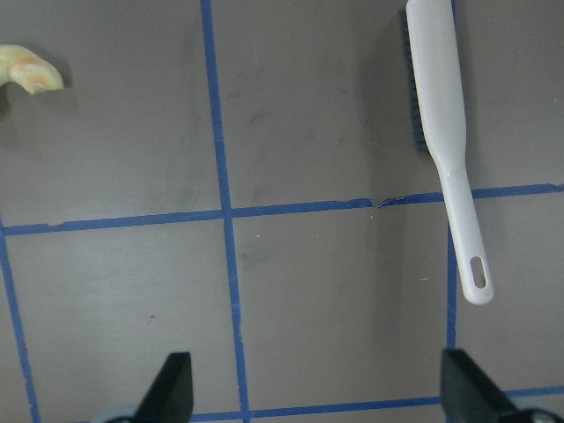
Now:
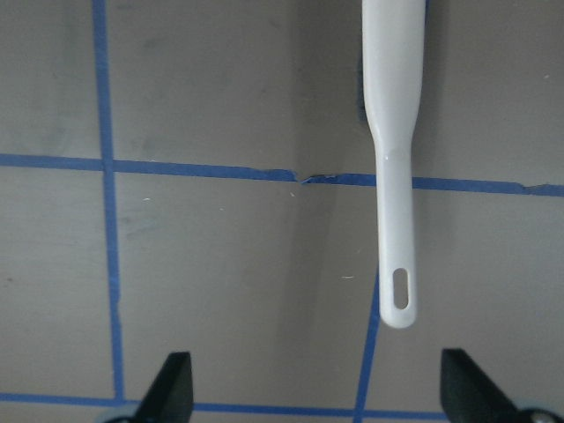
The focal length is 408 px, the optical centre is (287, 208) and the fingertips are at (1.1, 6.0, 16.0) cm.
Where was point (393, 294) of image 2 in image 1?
[473, 277]
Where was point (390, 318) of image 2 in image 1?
[473, 297]
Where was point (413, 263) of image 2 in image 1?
[484, 252]
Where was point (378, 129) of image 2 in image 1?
[438, 154]
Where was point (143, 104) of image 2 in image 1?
[250, 164]
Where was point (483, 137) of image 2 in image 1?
[515, 151]
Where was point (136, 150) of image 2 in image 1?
[247, 199]
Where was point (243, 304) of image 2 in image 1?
[341, 313]
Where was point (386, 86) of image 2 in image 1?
[440, 123]
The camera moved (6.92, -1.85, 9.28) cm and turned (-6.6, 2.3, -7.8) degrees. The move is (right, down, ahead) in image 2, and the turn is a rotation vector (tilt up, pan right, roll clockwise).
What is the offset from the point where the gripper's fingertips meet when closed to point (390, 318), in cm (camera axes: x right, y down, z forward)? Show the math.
Match in image 1: (473, 297)
Lens distortion: small
Without the rotation = (473, 297) rotated by (6.6, -2.3, 7.8) degrees = (440, 270)
Parallax in x = 440 - 390 = 50 px
Pixels from centre = 440 - 287 = 153 px
Depth = (focal length × move right - pixels from centre × move ahead) / parallax = (408 × 6.92 - 153 × 9.28) / 50 = (2823.36 - 1419.84) / 50 = 1403.52 / 50 = 28.1 cm
Right of the camera = (x - centre x) × depth / focal length = (390 - 287) × 28.1 / 408 = 7.1 cm
Down from the camera = (y - centre y) × depth / focal length = (318 - 208) × 28.1 / 408 = 7.6 cm
Offset = (right, down, depth) - fingertips = (7.1, 7.6, 28.1) - (1.1, 6.0, 16.0) = (6.0, 1.6, 12.1) cm
Between the fingers? no
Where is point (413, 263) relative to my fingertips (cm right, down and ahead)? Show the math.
Match in image 1: (484, 252)
Lens distortion: small
Without the rotation = (484, 252) rotated by (6.6, -2.3, 7.8) degrees = (458, 229)
Parallax in x = 458 - 413 = 45 px
Pixels from centre = 458 - 287 = 171 px
Depth = (focal length × move right - pixels from centre × move ahead) / parallax = (408 × 6.92 - 171 × 9.28) / 45 = (2823.36 - 1586.88) / 45 = 1236.48 / 45 = 27.5 cm
Right of the camera = (x - centre x) × depth / focal length = (413 - 287) × 27.5 / 408 = 8.5 cm
Down from the camera = (y - centre y) × depth / focal length = (263 - 208) × 27.5 / 408 = 3.7 cm
Offset = (right, down, depth) - fingertips = (8.5, 3.7, 27.5) - (1.1, 6.0, 16.0) = (7.4, -2.3, 11.5) cm
Between the fingers? no
